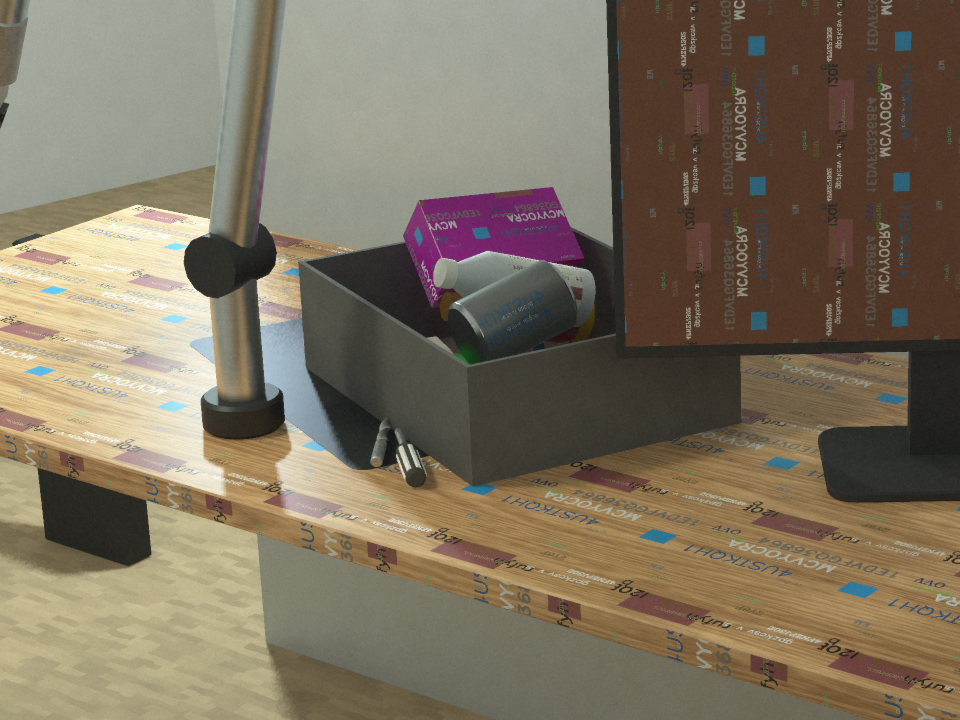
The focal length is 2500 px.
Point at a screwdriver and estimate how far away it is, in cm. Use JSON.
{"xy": [409, 461], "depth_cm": 238.1}
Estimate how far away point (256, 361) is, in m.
2.509
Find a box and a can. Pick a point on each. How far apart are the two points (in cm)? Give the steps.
Box: at (489, 229), depth ≈ 263.8 cm
Can: at (513, 314), depth ≈ 242.9 cm
Gap across the image ≈ 9.6 cm
Depth gap = 263.8 − 242.9 = 20.9 cm
Distance = √(gap across the image² + depth gap²) = √(9.6² + 20.9²) = 23.0 cm
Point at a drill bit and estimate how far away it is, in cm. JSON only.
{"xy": [380, 444], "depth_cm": 244.9}
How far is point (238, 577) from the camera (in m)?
3.957
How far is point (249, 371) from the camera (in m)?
2.506
